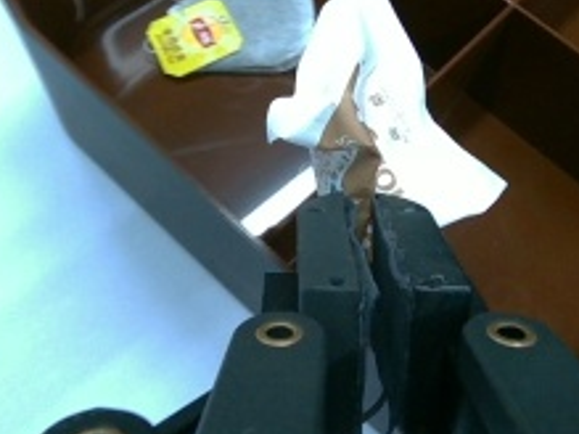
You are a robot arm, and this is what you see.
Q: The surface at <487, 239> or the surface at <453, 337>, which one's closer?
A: the surface at <453, 337>
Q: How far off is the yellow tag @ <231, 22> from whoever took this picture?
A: approximately 22.6 centimeters
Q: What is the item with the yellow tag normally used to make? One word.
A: Tea
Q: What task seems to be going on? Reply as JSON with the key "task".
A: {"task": "gripping a white and brown packet at a compartmented box"}
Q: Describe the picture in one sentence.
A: A black gripper holds a crumpled white and brown packet over a dark brown box with dividers, where a tea bag with a yellow tag also lies.
